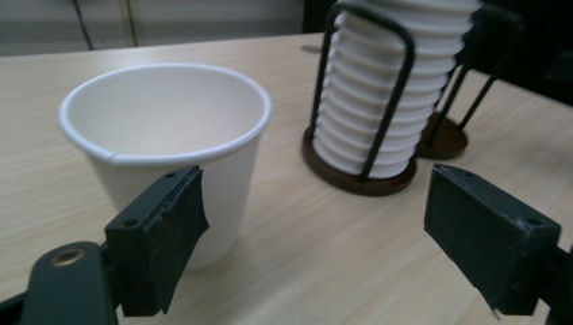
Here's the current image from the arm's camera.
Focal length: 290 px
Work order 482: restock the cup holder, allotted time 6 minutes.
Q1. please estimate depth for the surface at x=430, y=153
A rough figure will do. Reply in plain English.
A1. The distance from the camera to the surface at x=430, y=153 comes out to 11 in.

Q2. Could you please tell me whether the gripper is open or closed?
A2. It is open

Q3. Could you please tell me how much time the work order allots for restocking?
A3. The work order allots 6 minutes for restocking.

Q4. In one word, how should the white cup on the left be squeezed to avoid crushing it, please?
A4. Gently

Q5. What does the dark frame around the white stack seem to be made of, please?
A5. Metal wire

